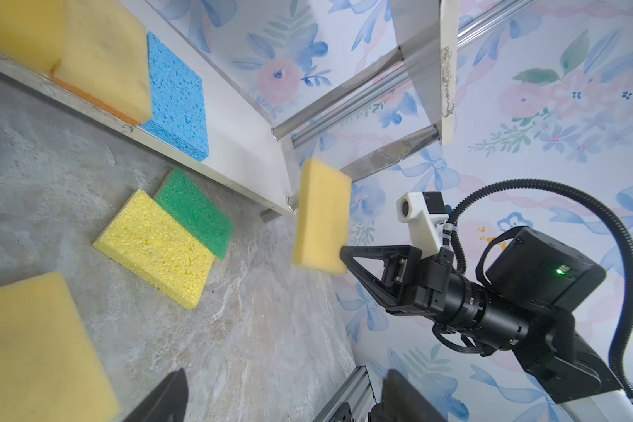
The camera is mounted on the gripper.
Question: If you were moving the blue sponge located at column 176, row 123 instead, would you move it left or right, as the camera sees it, to put it dead centre?
Answer: Right.

Question: Going from the top of the image toward the bottom, which do you get to later: the green sponge located at column 178, row 197 or the blue sponge located at column 176, row 123?
Answer: The green sponge.

